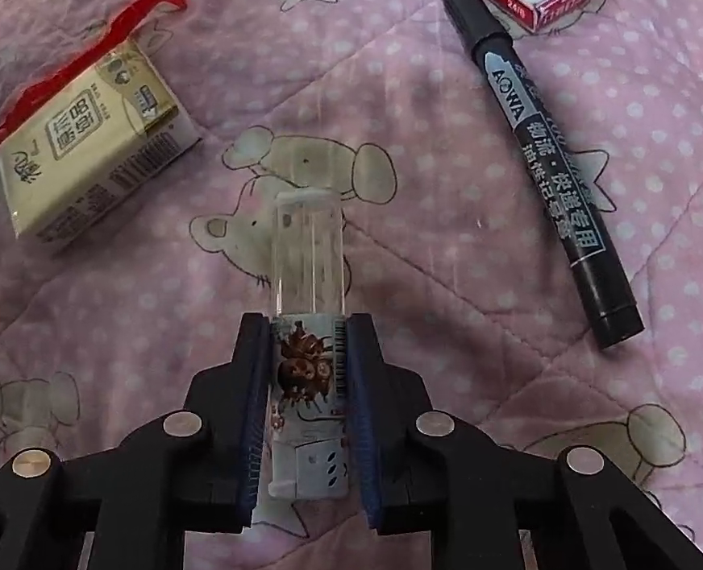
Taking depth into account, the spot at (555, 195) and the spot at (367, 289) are 5.8 centimetres apart.
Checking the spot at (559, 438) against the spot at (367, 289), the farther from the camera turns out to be the spot at (367, 289).
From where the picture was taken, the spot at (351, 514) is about 12.2 centimetres away.
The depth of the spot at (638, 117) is 13.5 centimetres.
